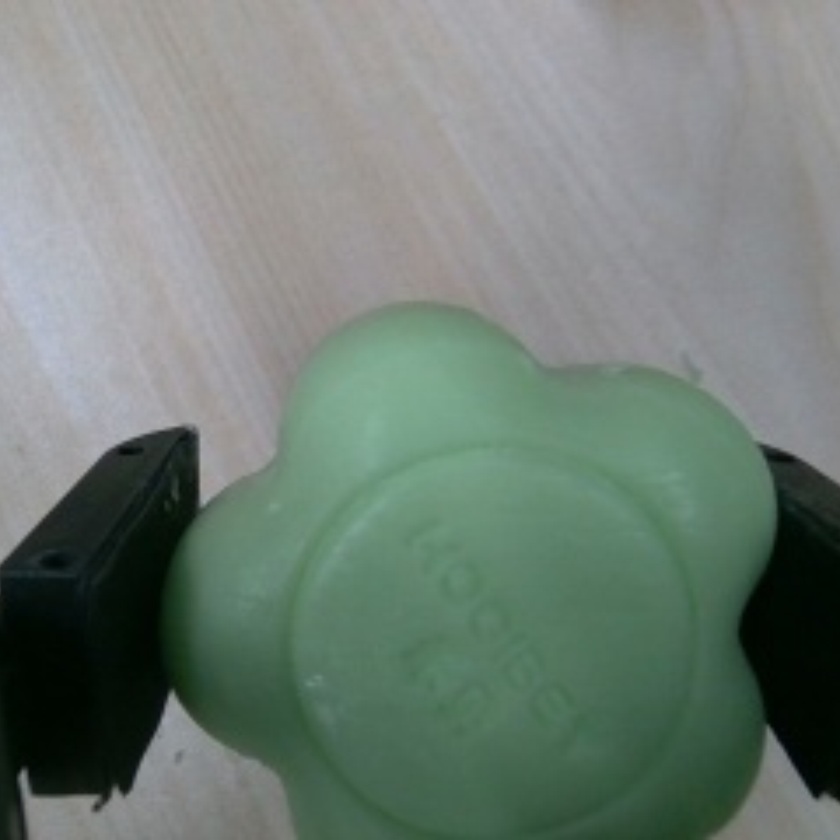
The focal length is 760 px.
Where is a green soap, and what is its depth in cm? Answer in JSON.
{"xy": [456, 589], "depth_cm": 6.7}
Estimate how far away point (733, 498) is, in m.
0.07
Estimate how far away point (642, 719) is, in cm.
6.9
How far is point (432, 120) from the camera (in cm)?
15.0
